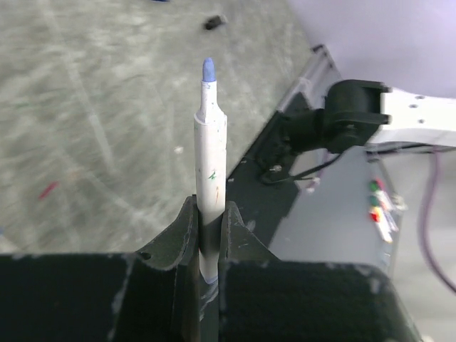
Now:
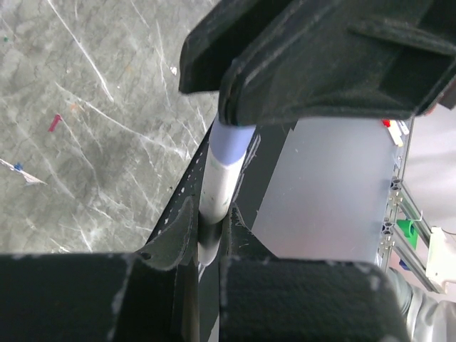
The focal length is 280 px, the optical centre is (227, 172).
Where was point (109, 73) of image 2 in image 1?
[116, 145]
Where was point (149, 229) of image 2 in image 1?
hidden
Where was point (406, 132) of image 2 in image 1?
[395, 229]
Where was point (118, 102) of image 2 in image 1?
[119, 174]
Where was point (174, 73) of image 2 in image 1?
[180, 151]
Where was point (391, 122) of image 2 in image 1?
[380, 216]
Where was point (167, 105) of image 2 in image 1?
[167, 182]
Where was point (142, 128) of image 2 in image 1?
[138, 203]
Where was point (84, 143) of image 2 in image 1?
[74, 213]
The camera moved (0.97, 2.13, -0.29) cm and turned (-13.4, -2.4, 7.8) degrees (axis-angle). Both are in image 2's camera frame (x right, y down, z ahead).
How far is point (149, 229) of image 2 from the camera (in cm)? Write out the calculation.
Match in image 1: hidden, so can't triangulate
Estimated depth ≈ 28.6 cm
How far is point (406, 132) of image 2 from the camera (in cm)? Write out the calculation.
Match in image 1: (395, 229)
Lens distortion: small
Without the rotation = (395, 229) rotated by (13.4, 2.4, -7.8) degrees = (411, 139)
Parallax in y = 139 − 132 = 7 px, too small to triangulate
Estimated depth ≈ 75.7 cm
